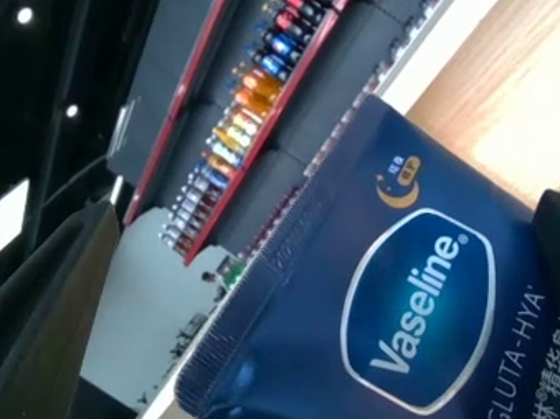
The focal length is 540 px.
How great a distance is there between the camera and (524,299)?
0.105 m

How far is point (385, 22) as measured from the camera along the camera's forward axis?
208.0cm

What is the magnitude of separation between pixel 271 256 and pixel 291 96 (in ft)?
7.551

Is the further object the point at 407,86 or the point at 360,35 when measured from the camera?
the point at 360,35

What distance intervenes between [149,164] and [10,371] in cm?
270.4

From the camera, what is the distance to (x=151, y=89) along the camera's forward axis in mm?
2632

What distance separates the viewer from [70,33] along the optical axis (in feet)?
14.680

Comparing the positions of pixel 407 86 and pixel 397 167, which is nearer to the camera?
pixel 397 167

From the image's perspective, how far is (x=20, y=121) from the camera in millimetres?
4527

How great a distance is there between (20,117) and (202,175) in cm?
273.8

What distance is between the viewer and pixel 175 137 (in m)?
2.652

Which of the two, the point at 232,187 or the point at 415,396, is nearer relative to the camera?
the point at 415,396

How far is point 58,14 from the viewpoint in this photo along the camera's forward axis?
4.267 metres

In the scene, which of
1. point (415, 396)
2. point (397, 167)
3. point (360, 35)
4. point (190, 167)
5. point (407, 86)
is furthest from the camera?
point (190, 167)

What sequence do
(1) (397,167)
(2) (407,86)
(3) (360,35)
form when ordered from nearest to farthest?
(1) (397,167)
(2) (407,86)
(3) (360,35)

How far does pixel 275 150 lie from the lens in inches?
99.66

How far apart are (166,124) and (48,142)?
2.816 m

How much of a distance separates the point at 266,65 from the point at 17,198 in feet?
11.858

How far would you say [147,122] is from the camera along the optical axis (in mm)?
2735

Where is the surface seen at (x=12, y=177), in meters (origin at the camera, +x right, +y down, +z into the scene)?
(-2.331, -0.273, 4.774)

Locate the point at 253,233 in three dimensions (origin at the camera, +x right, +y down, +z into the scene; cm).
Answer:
(-13.6, 13.1, 282.0)

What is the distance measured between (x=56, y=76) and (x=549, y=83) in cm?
476.6

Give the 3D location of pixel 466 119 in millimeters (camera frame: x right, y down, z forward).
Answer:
(152, -72, 442)
